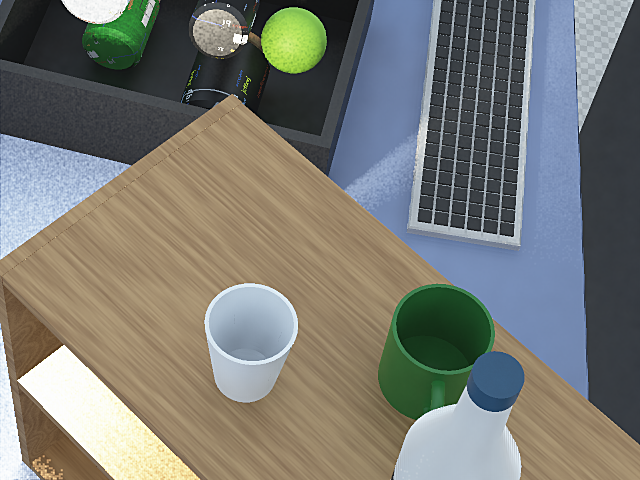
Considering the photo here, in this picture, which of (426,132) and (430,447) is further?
(426,132)

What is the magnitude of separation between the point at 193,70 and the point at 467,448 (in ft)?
3.00

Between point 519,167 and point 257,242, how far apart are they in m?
0.60

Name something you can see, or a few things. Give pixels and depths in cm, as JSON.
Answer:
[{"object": "mug", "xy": [436, 342], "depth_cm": 118.7}]

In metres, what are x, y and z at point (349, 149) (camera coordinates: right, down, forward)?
(0.035, -0.107, 1.754)

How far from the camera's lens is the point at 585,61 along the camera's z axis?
114.81 inches

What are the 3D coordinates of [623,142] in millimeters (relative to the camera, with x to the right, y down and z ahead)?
(437, -141, 2139)

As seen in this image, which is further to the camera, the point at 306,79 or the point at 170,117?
the point at 306,79

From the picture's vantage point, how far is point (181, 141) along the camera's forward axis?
4.180ft

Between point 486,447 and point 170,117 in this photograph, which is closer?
point 486,447

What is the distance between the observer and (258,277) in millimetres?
1208

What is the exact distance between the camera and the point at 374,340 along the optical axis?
46.74 inches

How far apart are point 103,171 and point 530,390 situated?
0.70 m

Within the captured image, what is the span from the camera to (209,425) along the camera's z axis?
1.13m

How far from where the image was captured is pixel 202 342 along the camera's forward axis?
1171mm

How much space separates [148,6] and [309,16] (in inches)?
8.03

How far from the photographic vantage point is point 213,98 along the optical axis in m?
1.66

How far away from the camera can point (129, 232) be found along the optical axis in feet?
4.00
